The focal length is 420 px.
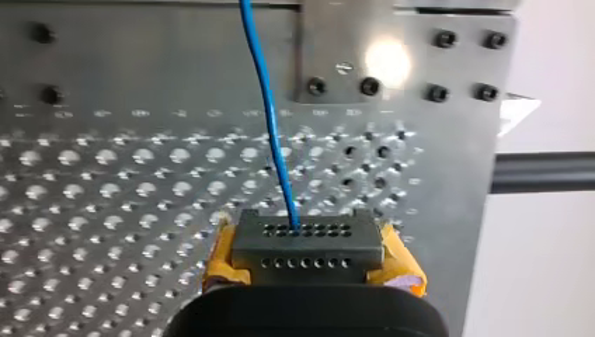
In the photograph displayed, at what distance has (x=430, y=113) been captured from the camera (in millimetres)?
252

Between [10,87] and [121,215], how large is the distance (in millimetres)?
88

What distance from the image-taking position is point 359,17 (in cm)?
22.7

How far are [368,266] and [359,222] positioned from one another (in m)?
0.015

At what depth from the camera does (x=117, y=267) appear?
0.853 feet

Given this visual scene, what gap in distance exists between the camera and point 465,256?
28.7 cm

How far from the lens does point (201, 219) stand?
257 millimetres

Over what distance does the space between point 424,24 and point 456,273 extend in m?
0.165

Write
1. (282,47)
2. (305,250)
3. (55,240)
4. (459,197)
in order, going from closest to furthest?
(305,250) < (282,47) < (55,240) < (459,197)

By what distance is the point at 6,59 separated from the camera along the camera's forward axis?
21.7 cm

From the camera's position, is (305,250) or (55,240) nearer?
(305,250)

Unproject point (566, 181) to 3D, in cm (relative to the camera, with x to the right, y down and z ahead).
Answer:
(19.5, 0.1, 31.0)

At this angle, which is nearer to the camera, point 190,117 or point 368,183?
point 190,117

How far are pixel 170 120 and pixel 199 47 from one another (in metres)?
0.043

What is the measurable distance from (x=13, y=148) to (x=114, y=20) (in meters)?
0.090

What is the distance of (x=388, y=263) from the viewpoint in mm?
116

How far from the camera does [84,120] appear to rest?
0.231m

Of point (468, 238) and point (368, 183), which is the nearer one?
point (368, 183)

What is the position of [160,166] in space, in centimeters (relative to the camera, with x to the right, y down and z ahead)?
(-8.0, -0.8, 24.4)

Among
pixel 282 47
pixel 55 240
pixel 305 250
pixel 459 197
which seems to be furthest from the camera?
pixel 459 197

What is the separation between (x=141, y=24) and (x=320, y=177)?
12.9 cm

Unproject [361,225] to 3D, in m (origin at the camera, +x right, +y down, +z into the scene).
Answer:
(0.018, 0.013, 0.123)

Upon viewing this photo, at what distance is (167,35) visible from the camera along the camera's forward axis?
222mm
